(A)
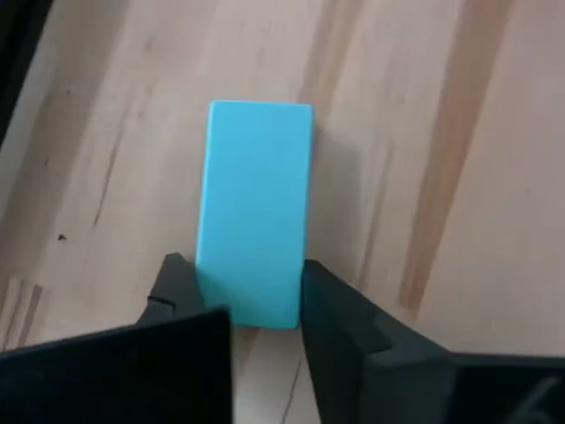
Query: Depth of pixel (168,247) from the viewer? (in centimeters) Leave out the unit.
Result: 10.5
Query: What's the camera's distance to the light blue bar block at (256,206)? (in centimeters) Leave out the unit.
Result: 9.2
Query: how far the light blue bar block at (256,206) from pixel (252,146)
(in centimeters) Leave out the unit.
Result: 1.5
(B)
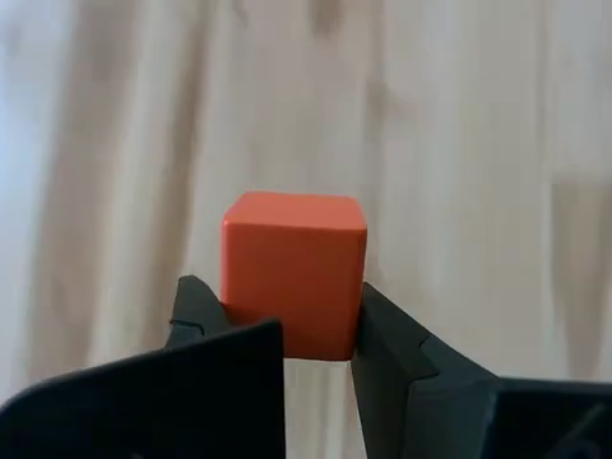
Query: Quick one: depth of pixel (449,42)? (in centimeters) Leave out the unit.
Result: 21.4
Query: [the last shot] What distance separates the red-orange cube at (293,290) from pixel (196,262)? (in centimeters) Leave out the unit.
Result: 13.5
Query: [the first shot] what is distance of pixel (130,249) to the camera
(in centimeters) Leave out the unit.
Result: 10.5
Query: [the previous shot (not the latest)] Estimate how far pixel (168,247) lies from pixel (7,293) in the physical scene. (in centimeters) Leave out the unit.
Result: 4.9
